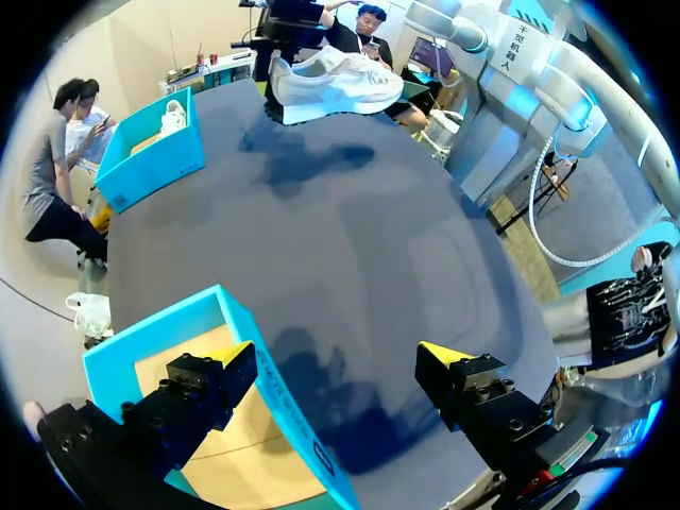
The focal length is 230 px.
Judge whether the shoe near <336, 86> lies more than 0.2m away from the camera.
Yes.
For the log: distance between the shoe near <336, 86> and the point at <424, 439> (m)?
0.64m.
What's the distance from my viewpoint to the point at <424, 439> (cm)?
29cm.
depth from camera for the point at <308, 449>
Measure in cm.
19cm.
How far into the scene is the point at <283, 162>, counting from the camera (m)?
0.52m.
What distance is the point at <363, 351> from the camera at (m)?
0.36m.
